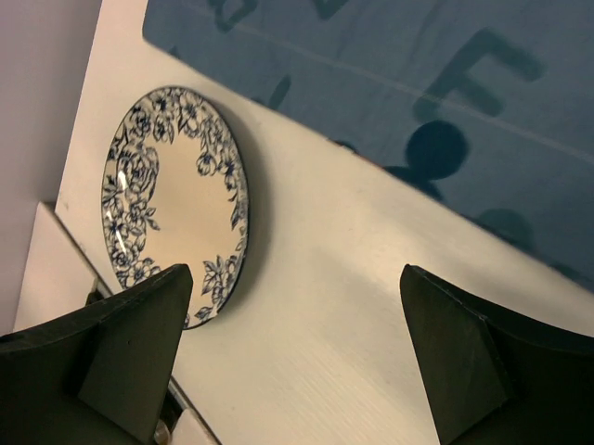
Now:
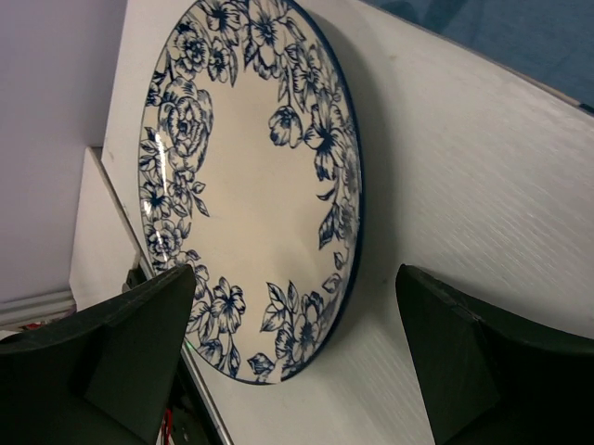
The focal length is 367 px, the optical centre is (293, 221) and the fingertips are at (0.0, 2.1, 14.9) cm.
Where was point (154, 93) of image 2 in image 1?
[113, 151]
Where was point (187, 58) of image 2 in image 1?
[139, 128]
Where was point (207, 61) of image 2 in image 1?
[152, 129]
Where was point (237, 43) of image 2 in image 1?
[172, 118]
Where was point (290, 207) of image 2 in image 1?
[213, 211]
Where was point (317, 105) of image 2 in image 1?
[223, 149]
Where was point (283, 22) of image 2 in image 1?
[200, 107]
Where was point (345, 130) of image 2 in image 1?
[237, 160]
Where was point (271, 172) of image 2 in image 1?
[200, 192]
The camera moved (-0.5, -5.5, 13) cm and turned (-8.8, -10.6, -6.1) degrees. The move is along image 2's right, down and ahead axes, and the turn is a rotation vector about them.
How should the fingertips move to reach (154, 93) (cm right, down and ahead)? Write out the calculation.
Match in image 1: (113, 151)
Lens distortion: small
Without the rotation = (113, 151) rotated by (8.8, 10.6, 6.1) degrees = (196, 82)
Parallax in x = 196 − 154 = 42 px
Pixels from centre = 196 − 293 = -97 px
Depth = (focal length × move right − pixels from centre × move ahead) / parallax = (367 × (-0.5) − (-97) × 13) / 42 = (-183.5 − (-1261)) / 42 = 1077.5 / 42 = 25.7 cm
Right of the camera = (x − centre x) × depth / focal length = (154 − 293) × 25.7 / 367 = -9.7 cm
Down from the camera = (y − centre y) × depth / focal length = (93 − 221) × 25.7 / 367 = -9.0 cm
From the fingertips = (right, down, depth) − fingertips = (-9.7, -9.0, 25.7) − (0.0, 2.1, 14.9) = (-9.7, -11.1, 10.8) cm
Between the fingers? no
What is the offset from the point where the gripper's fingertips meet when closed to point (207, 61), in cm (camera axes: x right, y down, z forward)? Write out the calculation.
Match in image 1: (152, 129)
Lens distortion: small
Without the rotation = (152, 129) rotated by (8.8, 10.6, 6.1) degrees = (234, 61)
Parallax in x = 234 − 207 = 27 px
Pixels from centre = 234 − 293 = -59 px
Depth = (focal length × move right − pixels from centre × move ahead) / parallax = (367 × (-0.5) − (-59) × 13) / 27 = (-183.5 − (-767)) / 27 = 583.5 / 27 = 21.6 cm
Right of the camera = (x − centre x) × depth / focal length = (207 − 293) × 21.6 / 367 = -5.1 cm
Down from the camera = (y − centre y) × depth / focal length = (61 − 221) × 21.6 / 367 = -9.4 cm
From the fingertips = (right, down, depth) − fingertips = (-5.1, -9.4, 21.6) − (0.0, 2.1, 14.9) = (-5.1, -11.5, 6.7) cm
Between the fingers? no
